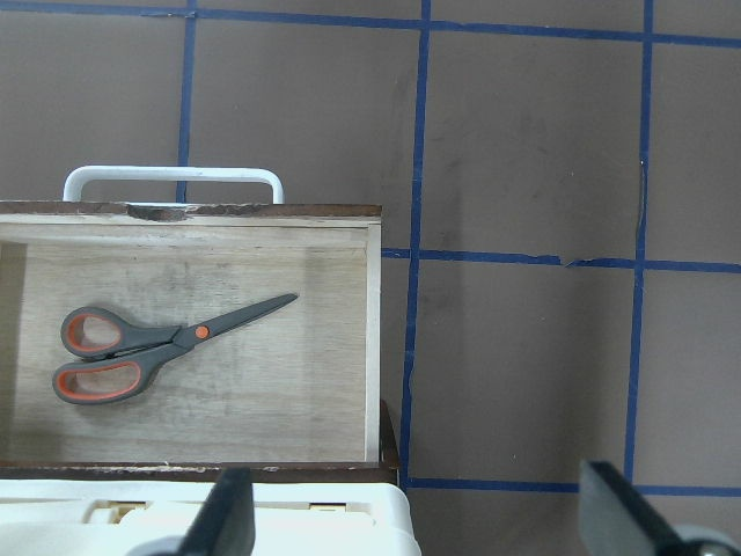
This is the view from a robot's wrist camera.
1. How far laterally do the gripper fingers have to travel to be aligned with the white bar handle?
[A] left 0.237 m
[B] right 0.237 m
[A]
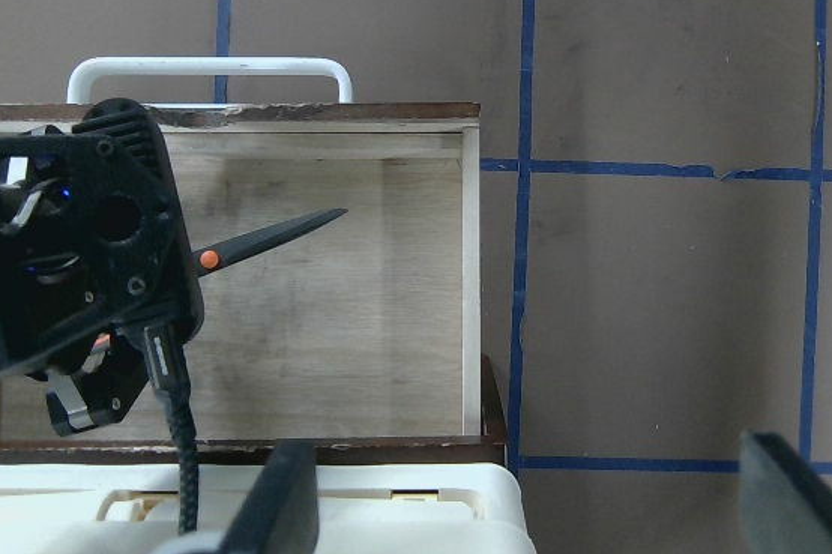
2. How far laterally do the gripper fingers have to travel to be aligned with the white bar handle?
[A] right 0.238 m
[B] left 0.238 m
[B]
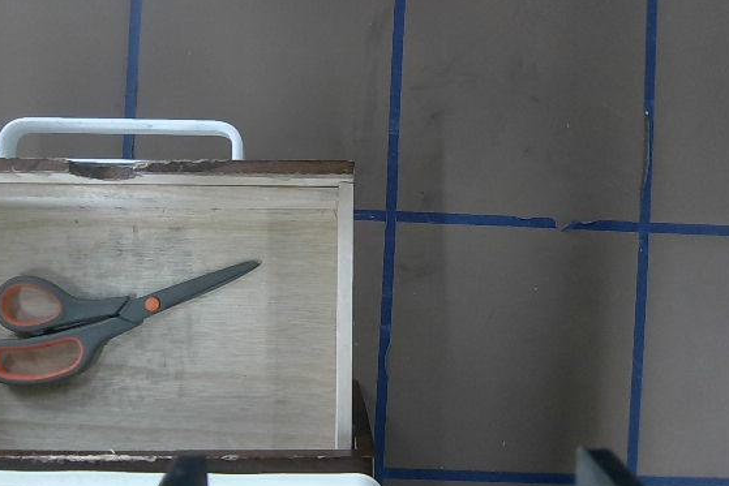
3. How far laterally do the gripper fingers have to travel to be aligned with the white bar handle?
[A] right 0.238 m
[B] left 0.238 m
[B]
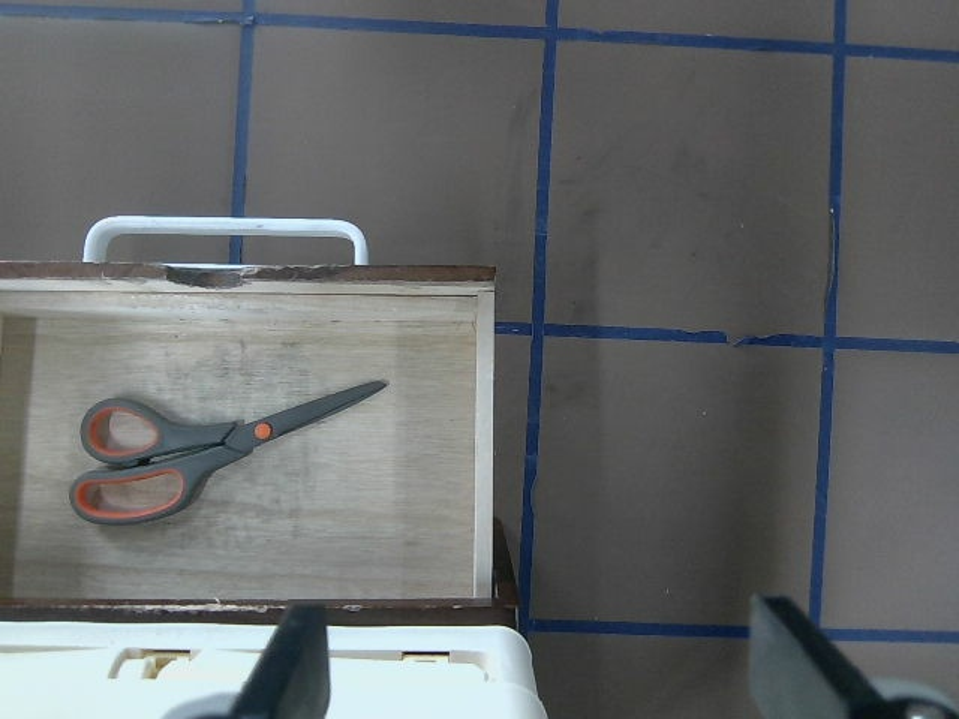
4. How far laterally do the gripper fingers have to travel to be aligned with the white bar handle?
[A] left 0.238 m
[B] right 0.238 m
[A]
